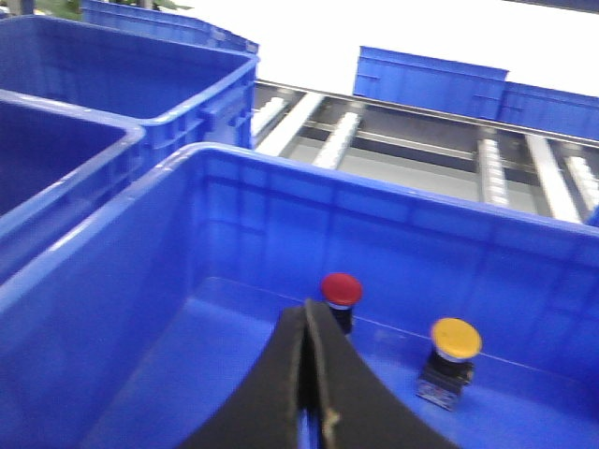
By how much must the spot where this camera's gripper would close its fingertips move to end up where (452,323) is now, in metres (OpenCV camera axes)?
(0.127, 0.059, 0.270)

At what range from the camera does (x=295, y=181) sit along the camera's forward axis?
16.70 inches

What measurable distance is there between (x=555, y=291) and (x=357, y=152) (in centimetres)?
68.0

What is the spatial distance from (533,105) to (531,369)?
140.0 cm

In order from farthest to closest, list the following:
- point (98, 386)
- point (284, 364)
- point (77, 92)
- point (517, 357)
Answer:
1. point (77, 92)
2. point (517, 357)
3. point (98, 386)
4. point (284, 364)

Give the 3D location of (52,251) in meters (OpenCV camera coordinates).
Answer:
(-0.153, 0.023, 0.292)

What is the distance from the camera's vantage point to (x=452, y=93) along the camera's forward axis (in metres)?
1.369

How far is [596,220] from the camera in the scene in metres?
0.651

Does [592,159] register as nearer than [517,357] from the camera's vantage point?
No

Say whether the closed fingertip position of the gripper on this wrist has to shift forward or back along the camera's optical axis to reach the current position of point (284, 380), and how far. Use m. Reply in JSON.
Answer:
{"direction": "back", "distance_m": 0.037}

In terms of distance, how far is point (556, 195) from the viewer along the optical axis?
2.551ft

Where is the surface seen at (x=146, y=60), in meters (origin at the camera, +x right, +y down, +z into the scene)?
(-0.241, -0.247, 0.745)

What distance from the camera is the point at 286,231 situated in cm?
45.5

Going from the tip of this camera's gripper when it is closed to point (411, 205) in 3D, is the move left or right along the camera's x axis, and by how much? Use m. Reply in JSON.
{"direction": "right", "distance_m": 0.097}

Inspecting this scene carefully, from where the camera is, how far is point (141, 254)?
1.236 ft

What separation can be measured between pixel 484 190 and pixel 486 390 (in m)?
0.463

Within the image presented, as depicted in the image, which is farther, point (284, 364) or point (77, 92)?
point (77, 92)

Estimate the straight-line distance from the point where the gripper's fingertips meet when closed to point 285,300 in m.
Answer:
0.383

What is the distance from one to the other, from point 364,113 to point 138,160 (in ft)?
2.361

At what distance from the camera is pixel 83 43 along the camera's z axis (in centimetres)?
75.4

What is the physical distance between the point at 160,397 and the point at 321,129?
31.28 inches

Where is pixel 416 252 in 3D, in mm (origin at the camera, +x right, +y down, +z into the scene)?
(110, 35, 423)

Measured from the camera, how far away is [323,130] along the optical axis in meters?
1.081

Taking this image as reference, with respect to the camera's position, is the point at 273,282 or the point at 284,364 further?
the point at 273,282

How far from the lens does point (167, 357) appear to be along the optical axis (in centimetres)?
42.3

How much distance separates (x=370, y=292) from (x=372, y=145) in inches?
26.23

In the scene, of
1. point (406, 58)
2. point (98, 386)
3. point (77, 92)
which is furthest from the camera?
point (406, 58)
